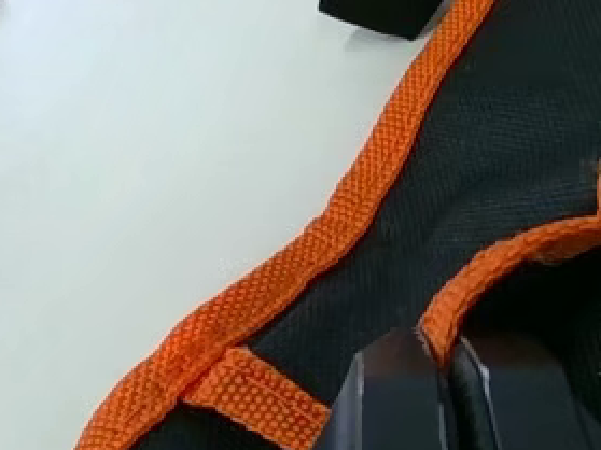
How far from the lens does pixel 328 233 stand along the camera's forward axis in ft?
0.432

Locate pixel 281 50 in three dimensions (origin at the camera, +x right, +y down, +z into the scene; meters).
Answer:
(-0.004, -0.035, 0.174)

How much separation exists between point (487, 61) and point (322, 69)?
33 millimetres

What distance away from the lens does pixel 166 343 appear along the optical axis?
0.388 feet

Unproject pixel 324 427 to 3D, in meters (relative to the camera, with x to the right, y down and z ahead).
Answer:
(0.002, 0.018, 0.074)

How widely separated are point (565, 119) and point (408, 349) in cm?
5.7

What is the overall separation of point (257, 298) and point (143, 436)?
0.086 feet

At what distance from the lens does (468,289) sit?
0.322ft

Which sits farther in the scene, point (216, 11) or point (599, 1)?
point (216, 11)

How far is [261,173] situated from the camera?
0.149 m

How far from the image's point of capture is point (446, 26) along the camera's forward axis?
0.154 m

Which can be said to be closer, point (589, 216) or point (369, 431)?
point (369, 431)

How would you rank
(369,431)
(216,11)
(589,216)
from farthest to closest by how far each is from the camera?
(216,11), (589,216), (369,431)

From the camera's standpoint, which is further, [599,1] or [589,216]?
[599,1]

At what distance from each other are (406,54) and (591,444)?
102 mm

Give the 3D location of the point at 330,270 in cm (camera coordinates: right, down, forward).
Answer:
(0.5, 0.7, 12.7)

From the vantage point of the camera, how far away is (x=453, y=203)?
0.407 ft

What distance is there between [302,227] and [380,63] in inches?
1.65

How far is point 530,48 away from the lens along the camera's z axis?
5.62 inches

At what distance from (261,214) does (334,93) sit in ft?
0.100

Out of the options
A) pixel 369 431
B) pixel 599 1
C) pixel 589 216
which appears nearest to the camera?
pixel 369 431

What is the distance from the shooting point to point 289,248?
13.1 cm

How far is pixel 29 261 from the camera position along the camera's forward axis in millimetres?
164
